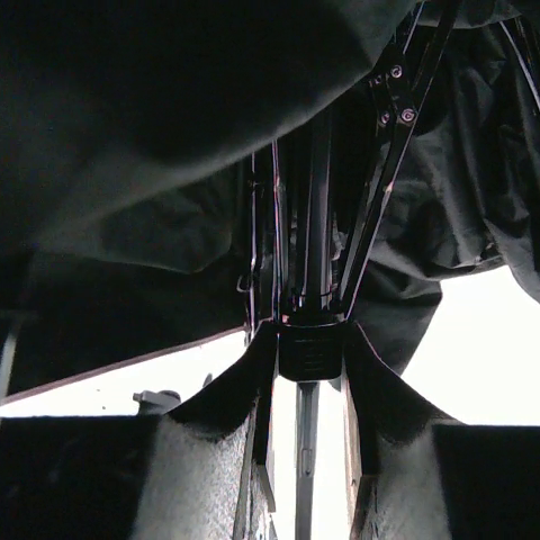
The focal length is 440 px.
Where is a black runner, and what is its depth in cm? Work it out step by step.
Position in the image: (308, 351)
Edges: (309, 328), (312, 380)
Size in the image = sqrt((312 - 309)**2 + (380 - 328)**2) = 52 px
Physical size ~ 1.5 cm
Distance = focal length * physical size / size in the image = 440 * 1.5 / 52 = 12.7 cm
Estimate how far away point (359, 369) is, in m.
0.104
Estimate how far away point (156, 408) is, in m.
0.521
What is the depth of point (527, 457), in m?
0.033
